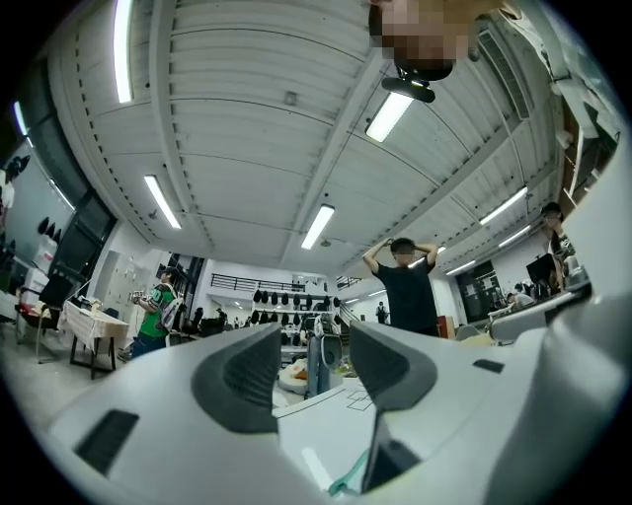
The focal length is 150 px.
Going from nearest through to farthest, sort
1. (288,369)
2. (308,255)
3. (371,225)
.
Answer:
(288,369) < (371,225) < (308,255)

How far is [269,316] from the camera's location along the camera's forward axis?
2.794 metres

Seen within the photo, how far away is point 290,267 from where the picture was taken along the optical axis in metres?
4.106

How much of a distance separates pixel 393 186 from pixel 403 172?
28.0cm

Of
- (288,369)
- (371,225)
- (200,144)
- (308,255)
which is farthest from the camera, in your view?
(308,255)

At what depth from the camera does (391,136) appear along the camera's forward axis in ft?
4.487

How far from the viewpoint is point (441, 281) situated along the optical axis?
13.226 ft

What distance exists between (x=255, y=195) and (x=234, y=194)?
0.341 meters

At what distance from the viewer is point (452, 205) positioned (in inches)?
87.44

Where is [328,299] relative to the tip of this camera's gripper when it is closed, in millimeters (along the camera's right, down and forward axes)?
(251, 1079, 3315)

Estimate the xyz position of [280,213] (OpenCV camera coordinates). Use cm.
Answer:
(-63.5, -66.7, 251.8)

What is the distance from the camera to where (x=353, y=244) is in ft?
11.154

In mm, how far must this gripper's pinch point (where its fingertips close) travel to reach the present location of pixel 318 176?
1856

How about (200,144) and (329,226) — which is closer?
(200,144)

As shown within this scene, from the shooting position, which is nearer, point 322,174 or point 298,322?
point 322,174

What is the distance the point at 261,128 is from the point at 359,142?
1120mm

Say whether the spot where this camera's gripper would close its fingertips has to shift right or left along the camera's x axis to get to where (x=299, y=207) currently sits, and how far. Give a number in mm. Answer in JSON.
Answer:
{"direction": "left", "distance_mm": 294}

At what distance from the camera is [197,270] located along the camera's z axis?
4799mm

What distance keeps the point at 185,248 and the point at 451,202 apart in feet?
19.774

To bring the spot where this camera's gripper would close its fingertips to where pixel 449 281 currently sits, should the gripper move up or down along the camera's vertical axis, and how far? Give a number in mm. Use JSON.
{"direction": "down", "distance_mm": 974}

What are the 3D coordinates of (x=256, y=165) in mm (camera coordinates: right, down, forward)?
(-788, -1118, 1689)

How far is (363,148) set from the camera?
153.4cm

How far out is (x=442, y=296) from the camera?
12.541 ft

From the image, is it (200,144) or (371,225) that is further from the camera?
(371,225)

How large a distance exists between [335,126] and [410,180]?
1385mm

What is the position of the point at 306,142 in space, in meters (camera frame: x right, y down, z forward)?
(-0.123, -1.248, 1.477)

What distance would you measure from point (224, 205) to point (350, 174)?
2082 millimetres
